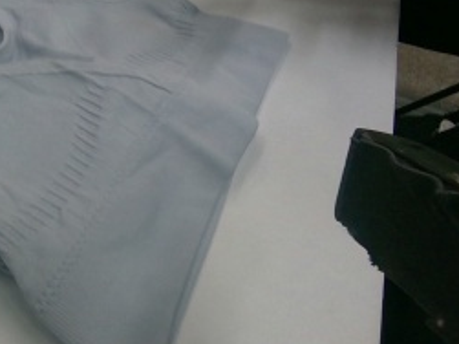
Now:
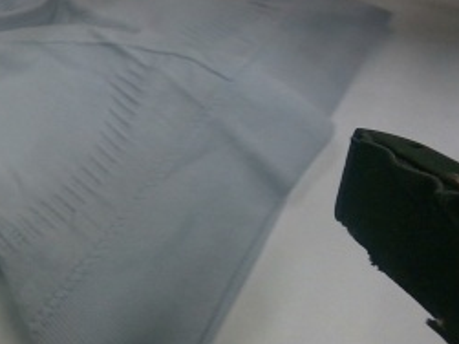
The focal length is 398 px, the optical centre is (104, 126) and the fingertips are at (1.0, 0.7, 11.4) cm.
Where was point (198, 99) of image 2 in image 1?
[149, 109]
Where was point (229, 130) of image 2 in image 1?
[177, 132]
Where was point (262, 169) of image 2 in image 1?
[207, 160]
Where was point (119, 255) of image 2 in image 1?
[103, 239]
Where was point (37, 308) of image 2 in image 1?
[41, 290]
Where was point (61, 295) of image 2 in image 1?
[59, 276]
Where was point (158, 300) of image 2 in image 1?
[140, 274]
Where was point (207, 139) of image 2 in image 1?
[161, 140]
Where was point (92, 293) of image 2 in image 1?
[85, 272]
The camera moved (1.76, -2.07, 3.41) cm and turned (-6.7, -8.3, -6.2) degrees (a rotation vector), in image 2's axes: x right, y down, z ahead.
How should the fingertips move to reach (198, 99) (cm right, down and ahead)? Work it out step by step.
Match in image 1: (149, 109)
Lens distortion: small
Corrected for the turn = (149, 109) rotated by (6.7, 8.3, 6.2) degrees = (214, 69)
Shift in y = 69 - 99 = -30 px
Pixels from centre = 69 - 126 = -57 px
Depth = (focal length × move down - pixels from centre × move ahead) / shift = (398 × (-2.07) - (-57) × 3.41) / (-30) = (-823.86 - (-194.37)) / (-30) = -629.49 / (-30) = 21.0 cm
Right of the camera = (x - centre x) × depth / focal length = (198 - 104) × 21.0 / 398 = 5.0 cm
Down from the camera = (y - centre y) × depth / focal length = (99 - 126) × 21.0 / 398 = -1.4 cm
From the fingertips = (right, down, depth) - fingertips = (5.0, -1.4, 21.0) - (1.0, 0.7, 11.4) = (4.0, -2.1, 9.6) cm
Between the fingers? no
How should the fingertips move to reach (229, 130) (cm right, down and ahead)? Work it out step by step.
Match in image 1: (177, 132)
Lens distortion: small
Corrected for the turn = (177, 132) rotated by (6.7, 8.3, 6.2) degrees = (240, 96)
Shift in y = 96 - 130 = -34 px
Pixels from centre = 96 - 126 = -30 px
Depth = (focal length × move down - pixels from centre × move ahead) / shift = (398 × (-2.07) - (-30) × 3.41) / (-34) = (-823.86 - (-102.3)) / (-34) = -721.56 / (-34) = 21.2 cm
Right of the camera = (x - centre x) × depth / focal length = (229 - 104) × 21.2 / 398 = 6.7 cm
Down from the camera = (y - centre y) × depth / focal length = (130 - 126) × 21.2 / 398 = 0.2 cm
From the fingertips = (right, down, depth) - fingertips = (6.7, 0.2, 21.2) - (1.0, 0.7, 11.4) = (5.7, -0.5, 9.8) cm
Between the fingers? no
